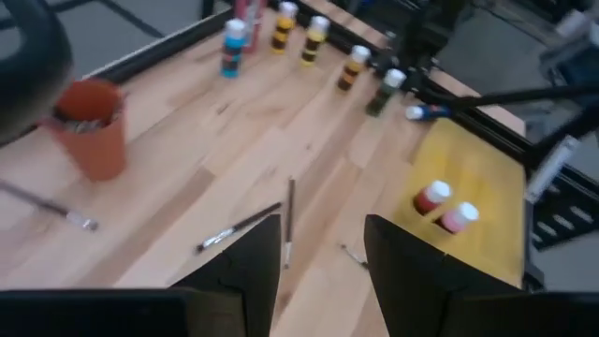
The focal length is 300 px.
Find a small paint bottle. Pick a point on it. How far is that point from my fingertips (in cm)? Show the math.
Where the fingertips would meet: at (329, 224), depth ≈ 11.0 cm
Small paint bottle: at (360, 51), depth ≈ 57.3 cm
Ahead = object depth - fingertip depth = 57.3 - 11.0 = 46.3 cm
Right of the fingertips ≈ 10.3 cm
Down from the fingertips ≈ -24.6 cm
Straight-line distance = √(ahead² + right² + down²) = √(46.3² + 10.3² + (-24.6)²) = 53.4 cm
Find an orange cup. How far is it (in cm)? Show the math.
Position in the image: (90, 102)
Opposite edges: (67, 152), (123, 106)
Size in the image = √((123 - 67)² + (152 - 106)²) = 72 px
True size ≈ 7.6 cm
Depth = focal length × true size / size in the image = 300 × 7.6 / 72 = 31.7 cm
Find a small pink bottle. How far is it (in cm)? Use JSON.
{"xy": [454, 220], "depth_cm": 45.4}
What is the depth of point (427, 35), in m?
0.60
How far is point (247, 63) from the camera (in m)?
0.61
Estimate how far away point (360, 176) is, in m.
0.53
